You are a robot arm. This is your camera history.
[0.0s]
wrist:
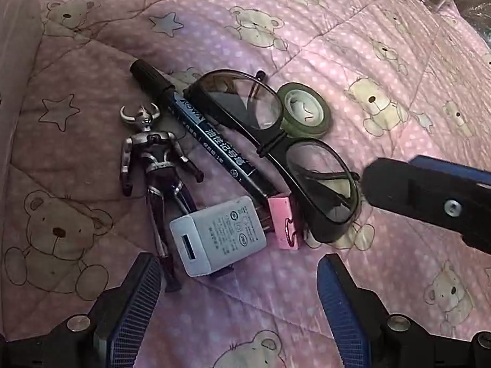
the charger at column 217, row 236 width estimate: 30 mm
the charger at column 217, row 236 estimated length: 46 mm
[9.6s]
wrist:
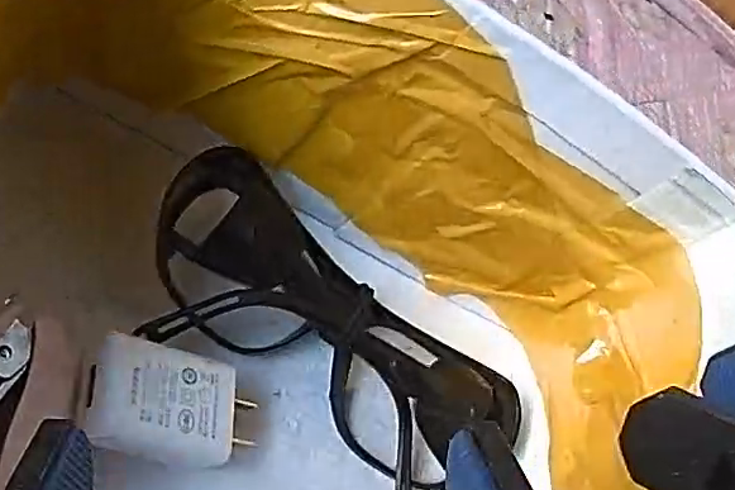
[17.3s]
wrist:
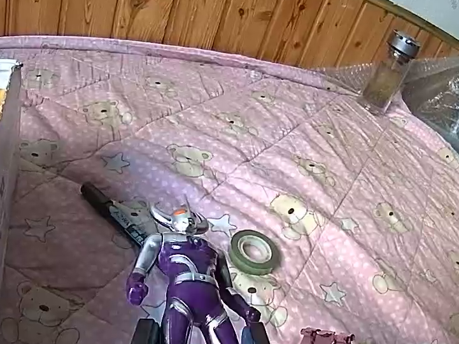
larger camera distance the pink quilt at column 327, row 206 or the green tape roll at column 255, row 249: the pink quilt
